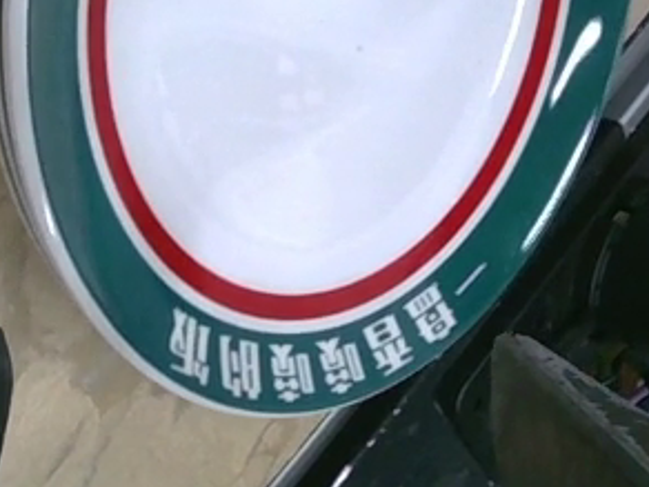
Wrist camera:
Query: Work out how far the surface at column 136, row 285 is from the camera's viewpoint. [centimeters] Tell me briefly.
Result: Relative to the camera, the surface at column 136, row 285 sits at a depth of 19.9cm.
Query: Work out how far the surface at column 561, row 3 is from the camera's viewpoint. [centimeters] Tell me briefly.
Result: Relative to the camera, the surface at column 561, row 3 sits at a depth of 28.0cm.
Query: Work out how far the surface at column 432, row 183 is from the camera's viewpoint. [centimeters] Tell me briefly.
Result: Relative to the camera, the surface at column 432, row 183 sits at a depth of 27.3cm.
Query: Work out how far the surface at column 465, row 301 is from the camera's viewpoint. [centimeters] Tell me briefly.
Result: Relative to the camera, the surface at column 465, row 301 sits at a depth of 28.1cm.
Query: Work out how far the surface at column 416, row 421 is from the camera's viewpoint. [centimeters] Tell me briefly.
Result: Relative to the camera, the surface at column 416, row 421 sits at a depth of 34.3cm.
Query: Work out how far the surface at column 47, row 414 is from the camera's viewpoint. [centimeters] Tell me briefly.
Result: Relative to the camera, the surface at column 47, row 414 sits at a depth of 23.5cm.
